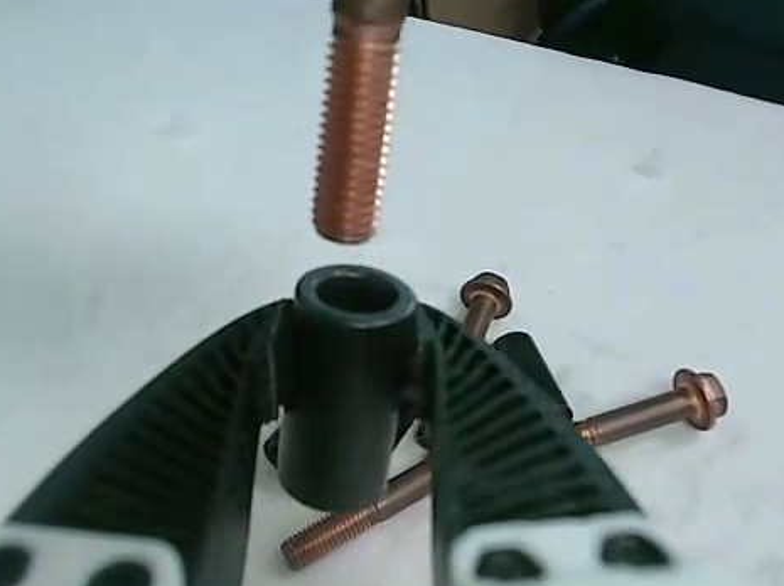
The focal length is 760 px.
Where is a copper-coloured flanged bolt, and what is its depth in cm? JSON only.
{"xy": [698, 396], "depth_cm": 24.7}
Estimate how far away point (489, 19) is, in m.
1.241
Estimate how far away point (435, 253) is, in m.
0.330
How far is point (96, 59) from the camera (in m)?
0.503
